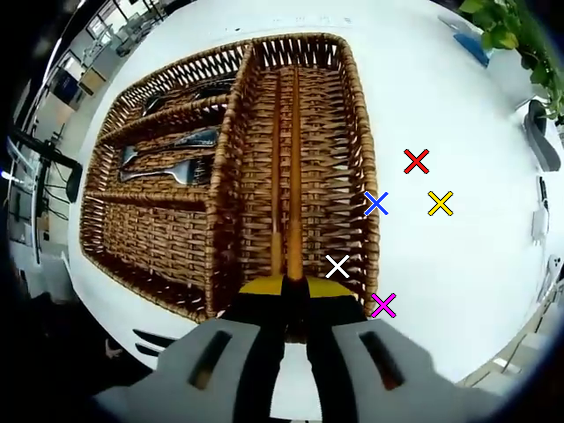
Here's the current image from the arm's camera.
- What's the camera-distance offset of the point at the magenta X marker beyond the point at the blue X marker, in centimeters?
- 3.1 cm
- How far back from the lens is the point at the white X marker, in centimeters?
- 13.2 cm
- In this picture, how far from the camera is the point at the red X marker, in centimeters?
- 14.8 cm
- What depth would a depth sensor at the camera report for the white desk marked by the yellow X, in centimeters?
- 13.7 cm
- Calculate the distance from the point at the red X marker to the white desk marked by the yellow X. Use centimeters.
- 4.8 cm
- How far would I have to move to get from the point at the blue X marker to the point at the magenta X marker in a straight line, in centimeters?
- 10.1 cm
